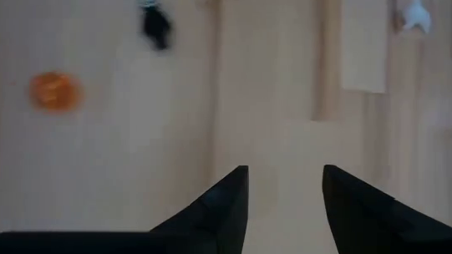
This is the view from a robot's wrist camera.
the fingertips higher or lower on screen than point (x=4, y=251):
higher
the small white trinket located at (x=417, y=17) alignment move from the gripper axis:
12.0 cm right and 6.5 cm up
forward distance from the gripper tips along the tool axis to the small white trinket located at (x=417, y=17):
14.6 cm
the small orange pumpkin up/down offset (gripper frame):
2.3 cm up
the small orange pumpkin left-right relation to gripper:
left
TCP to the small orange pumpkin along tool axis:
5.4 cm
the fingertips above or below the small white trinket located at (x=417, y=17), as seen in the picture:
below
